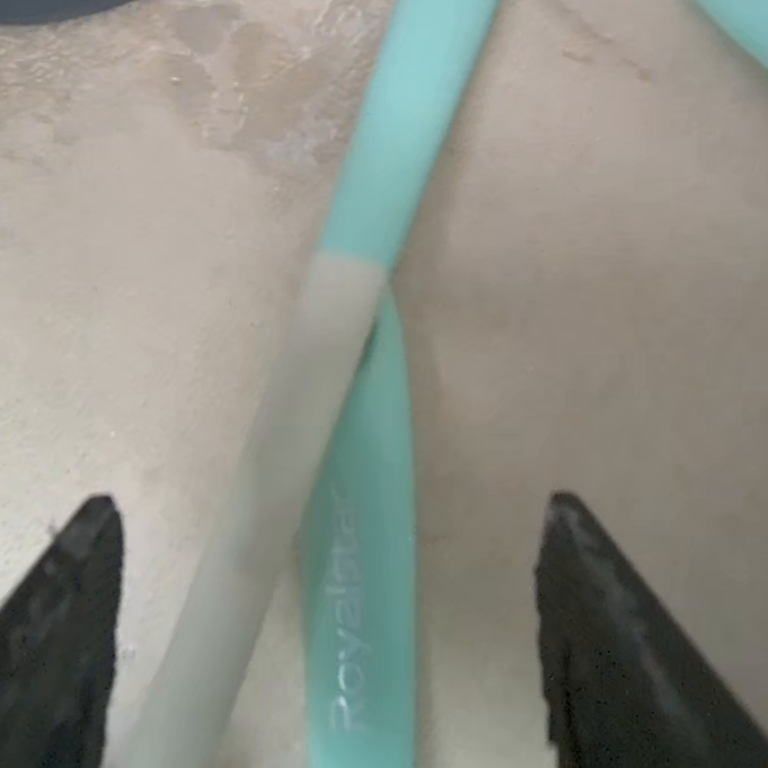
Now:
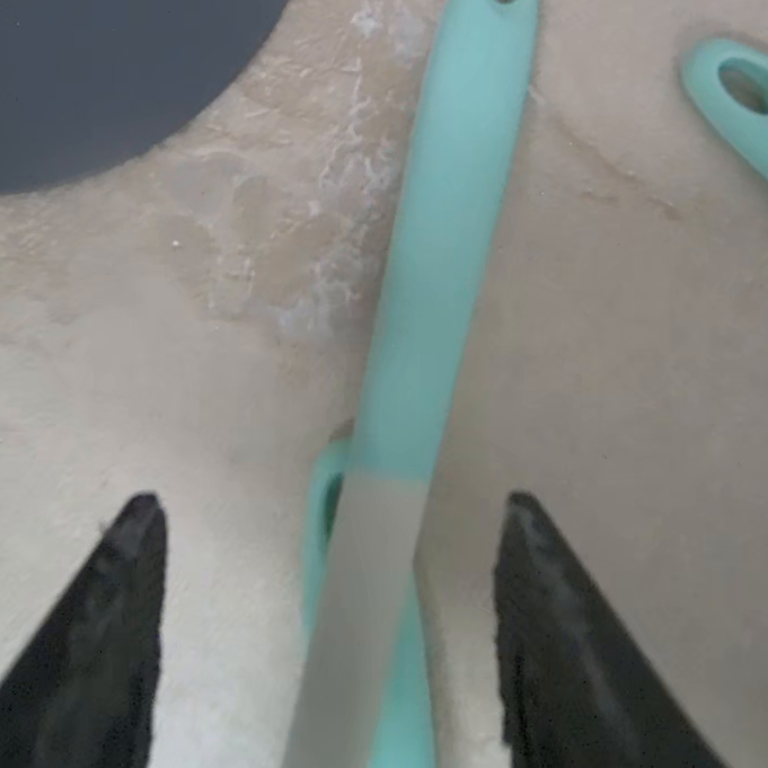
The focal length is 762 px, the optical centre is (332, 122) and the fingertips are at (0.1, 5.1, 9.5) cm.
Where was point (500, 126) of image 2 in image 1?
out of view
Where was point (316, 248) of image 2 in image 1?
[305, 89]
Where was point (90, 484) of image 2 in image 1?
[82, 288]
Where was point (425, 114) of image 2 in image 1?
out of view
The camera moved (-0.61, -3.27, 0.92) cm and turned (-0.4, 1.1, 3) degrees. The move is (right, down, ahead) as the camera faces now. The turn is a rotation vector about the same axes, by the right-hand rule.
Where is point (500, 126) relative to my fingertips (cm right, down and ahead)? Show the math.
Same point in image 1: out of view, so can't triangulate
Depth: about 15.8 cm
Right of the camera = (x - centre x) * depth / focal length = (500 - 332) * 15.8 / 762 = 3.5 cm
Down from the camera = (y - centre y) * depth / focal length = (126 - 122) * 15.8 / 762 = 0.1 cm
Offset = (right, down, depth) - fingertips = (3.5, 0.1, 15.8) - (0.1, 5.1, 9.5) = (3.4, -5.0, 6.3) cm
Is that point where the fingertips would close? no
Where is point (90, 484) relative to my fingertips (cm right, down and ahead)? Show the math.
Same point in image 1: (82, 288)
Lens distortion: small
Without the rotation = (82, 288) rotated by (0.4, -1.1, -3) degrees = (75, 297)
Disparity in y = 297 - 484 = -187 px
Pixels from centre = 297 - 122 = 175 px
Depth = (focal length * move down - pixels from centre * move ahead) / disparity = (762 * (-3.27) - 175 * 0.92) / (-187) = (-2491.74 - 161) / (-187) = -2652.74 / (-187) = 14.2 cm
Right of the camera: about -4.5 cm
Down from the camera: about 6.3 cm
Offset = (right, down, depth) - fingertips = (-4.5, 6.3, 14.2) - (0.1, 5.1, 9.5) = (-4.6, 1.2, 4.7) cm
Is that point where the fingertips would close? no
